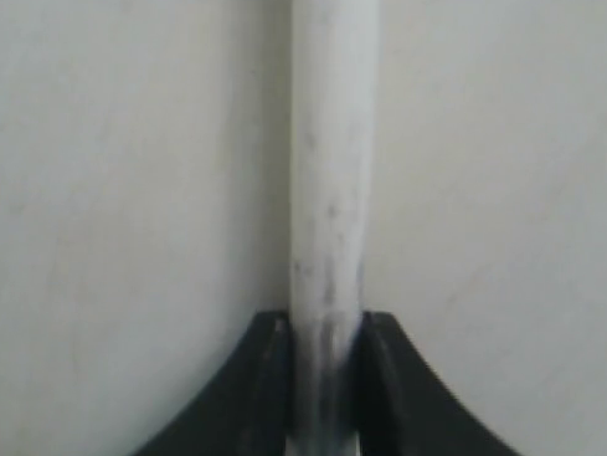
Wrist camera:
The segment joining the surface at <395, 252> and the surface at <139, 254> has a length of 5.0 centimeters.
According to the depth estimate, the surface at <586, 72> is 11.0 centimeters from the camera.
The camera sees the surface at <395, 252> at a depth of 12.3 centimeters.
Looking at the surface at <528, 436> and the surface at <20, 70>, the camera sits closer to the surface at <20, 70>.
